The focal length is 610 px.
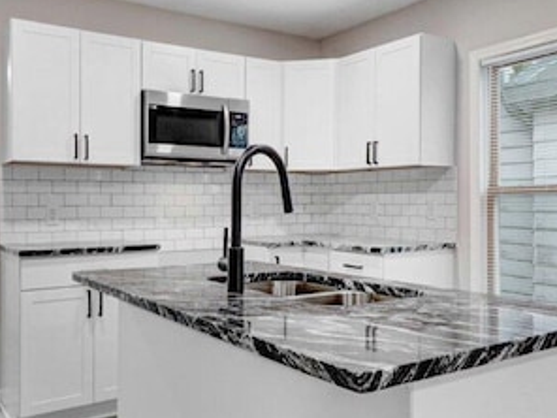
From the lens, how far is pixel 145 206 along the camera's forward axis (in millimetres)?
4159

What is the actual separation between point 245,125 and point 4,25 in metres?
1.57

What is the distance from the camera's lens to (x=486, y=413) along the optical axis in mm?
1169

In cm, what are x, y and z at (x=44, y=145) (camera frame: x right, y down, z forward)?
(-132, -35, 340)

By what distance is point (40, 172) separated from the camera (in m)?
3.75

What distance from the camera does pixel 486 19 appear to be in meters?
3.62

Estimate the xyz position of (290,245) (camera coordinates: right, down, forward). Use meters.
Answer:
(0.08, 0.25, 4.13)

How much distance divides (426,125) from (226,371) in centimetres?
259

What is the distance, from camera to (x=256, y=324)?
1.27 metres

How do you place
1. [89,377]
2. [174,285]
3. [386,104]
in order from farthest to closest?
[386,104]
[89,377]
[174,285]

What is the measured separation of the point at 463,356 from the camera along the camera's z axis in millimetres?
1038

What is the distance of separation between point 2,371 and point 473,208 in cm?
291

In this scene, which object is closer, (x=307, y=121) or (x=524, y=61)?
(x=524, y=61)

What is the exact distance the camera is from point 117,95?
11.9ft

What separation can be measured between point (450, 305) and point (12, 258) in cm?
254

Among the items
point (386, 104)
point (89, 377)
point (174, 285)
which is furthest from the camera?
point (386, 104)

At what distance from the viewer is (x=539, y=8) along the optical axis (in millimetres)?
3324

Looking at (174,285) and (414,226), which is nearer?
(174,285)

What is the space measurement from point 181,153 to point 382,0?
1675mm

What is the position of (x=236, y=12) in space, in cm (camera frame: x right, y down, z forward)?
(-30, -136, 424)

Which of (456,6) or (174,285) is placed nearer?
(174,285)

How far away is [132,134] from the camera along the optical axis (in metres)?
3.70

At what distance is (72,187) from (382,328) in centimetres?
307
